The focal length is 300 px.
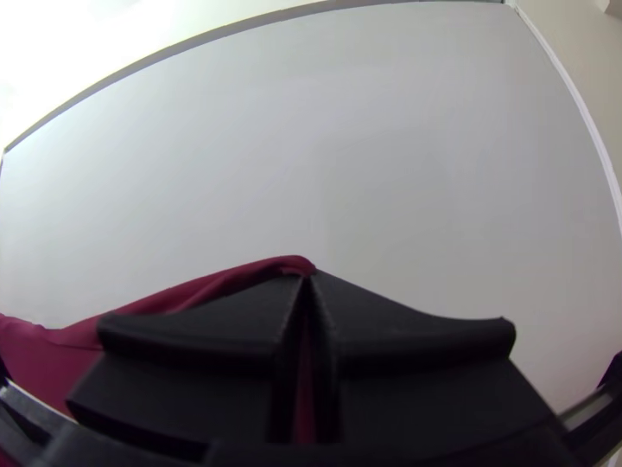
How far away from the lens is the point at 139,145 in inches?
21.18

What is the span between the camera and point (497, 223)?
0.42 m

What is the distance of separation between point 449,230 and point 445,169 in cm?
10.3

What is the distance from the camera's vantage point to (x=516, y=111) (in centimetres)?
44.4

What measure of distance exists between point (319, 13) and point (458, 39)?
1.045ft

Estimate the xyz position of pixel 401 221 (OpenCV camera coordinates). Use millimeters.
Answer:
(140, -16, 449)

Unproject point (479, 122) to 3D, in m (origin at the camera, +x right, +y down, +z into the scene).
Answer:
(0.309, -0.194, 0.451)

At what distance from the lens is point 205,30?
56.1 cm

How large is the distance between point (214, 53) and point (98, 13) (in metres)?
0.73

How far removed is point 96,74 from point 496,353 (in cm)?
98.3

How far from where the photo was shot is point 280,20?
54.4 centimetres

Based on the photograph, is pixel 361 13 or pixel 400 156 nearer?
pixel 400 156

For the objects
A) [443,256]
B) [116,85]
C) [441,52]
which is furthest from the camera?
[116,85]

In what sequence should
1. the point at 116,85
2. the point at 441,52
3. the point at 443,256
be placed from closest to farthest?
the point at 443,256
the point at 441,52
the point at 116,85

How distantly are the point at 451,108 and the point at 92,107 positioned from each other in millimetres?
871

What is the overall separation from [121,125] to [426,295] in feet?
2.35

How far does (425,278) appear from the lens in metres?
0.43

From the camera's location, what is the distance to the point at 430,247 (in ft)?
1.44

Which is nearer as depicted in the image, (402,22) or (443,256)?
(443,256)

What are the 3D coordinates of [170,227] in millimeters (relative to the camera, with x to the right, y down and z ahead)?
(-257, -7, 502)

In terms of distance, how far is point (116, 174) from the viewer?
537 millimetres

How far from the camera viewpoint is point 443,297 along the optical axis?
0.42m

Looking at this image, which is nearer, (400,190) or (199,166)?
(400,190)
